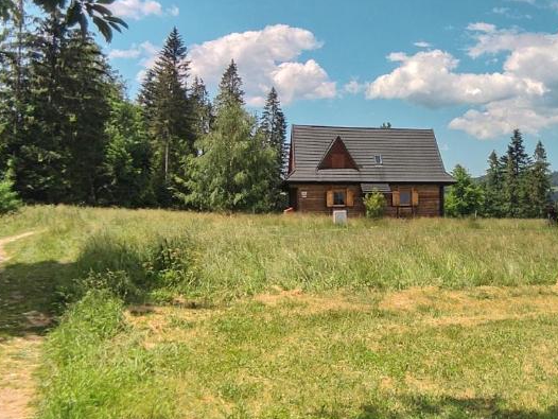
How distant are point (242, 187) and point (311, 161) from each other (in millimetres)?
5797

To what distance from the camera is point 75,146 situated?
3800 centimetres

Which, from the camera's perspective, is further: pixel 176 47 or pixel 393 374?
pixel 176 47

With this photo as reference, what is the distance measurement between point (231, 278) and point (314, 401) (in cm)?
582

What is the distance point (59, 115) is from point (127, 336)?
112 feet

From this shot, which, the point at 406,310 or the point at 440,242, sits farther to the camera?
the point at 440,242

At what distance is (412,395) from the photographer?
5285 millimetres

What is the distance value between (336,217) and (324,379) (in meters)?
20.4

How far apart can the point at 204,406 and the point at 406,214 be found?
108ft

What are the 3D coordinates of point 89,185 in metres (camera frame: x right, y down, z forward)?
(-14.15, -1.95, 39.96)

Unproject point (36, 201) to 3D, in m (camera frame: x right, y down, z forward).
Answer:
(-17.23, -0.73, 38.20)

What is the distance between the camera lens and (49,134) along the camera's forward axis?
3695 centimetres

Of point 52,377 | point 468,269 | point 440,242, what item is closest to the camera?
point 52,377

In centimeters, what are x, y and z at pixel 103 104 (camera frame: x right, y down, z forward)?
(-1301, -791, 3908)

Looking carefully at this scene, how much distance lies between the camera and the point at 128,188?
46.6 metres

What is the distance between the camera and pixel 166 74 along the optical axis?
51.9 meters

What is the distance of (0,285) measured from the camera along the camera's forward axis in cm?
1033

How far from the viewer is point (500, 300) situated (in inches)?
396

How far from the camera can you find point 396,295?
10.4 metres

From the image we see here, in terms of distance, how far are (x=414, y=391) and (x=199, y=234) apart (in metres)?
9.59

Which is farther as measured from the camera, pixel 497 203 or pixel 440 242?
pixel 497 203

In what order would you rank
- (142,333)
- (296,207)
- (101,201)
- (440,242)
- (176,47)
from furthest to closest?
(176,47) > (101,201) > (296,207) > (440,242) > (142,333)

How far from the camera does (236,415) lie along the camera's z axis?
481 cm
